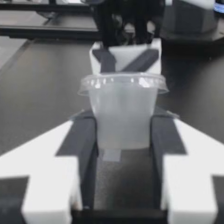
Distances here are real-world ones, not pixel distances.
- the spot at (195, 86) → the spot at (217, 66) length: 9 centimetres.
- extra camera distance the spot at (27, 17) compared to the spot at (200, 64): 21 centimetres.
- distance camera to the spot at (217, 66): 52 centimetres.
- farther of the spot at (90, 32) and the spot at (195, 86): The spot at (90, 32).
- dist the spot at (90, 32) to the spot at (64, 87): 21 centimetres.
